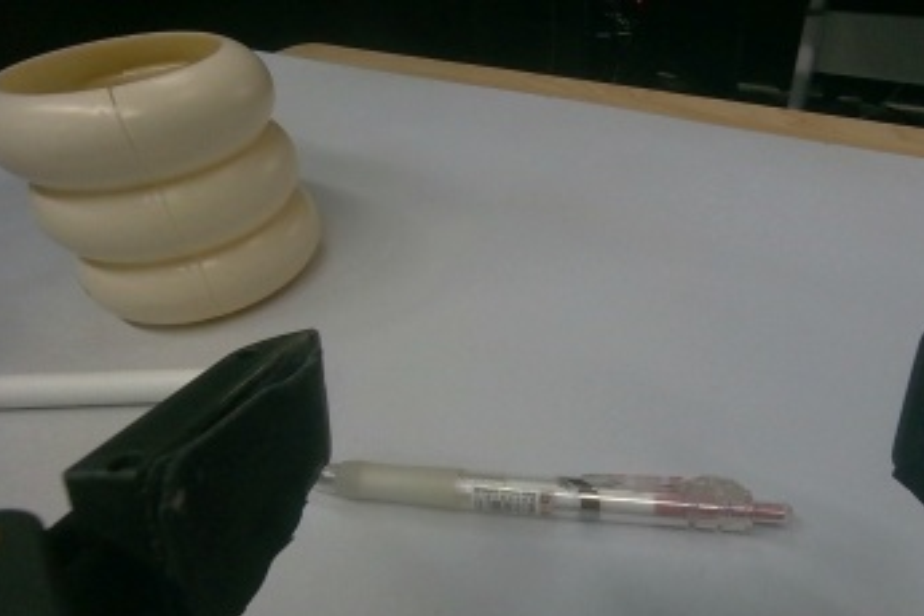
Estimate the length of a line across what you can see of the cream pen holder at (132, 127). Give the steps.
Real size ≈ 12.7 cm
Edge pixels: (102, 40), (197, 319)
Apparent size = √((197 − 102)² + (319 − 40)²) = 295 px
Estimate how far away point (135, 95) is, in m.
0.197
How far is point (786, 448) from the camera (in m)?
0.188
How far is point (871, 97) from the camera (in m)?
1.655
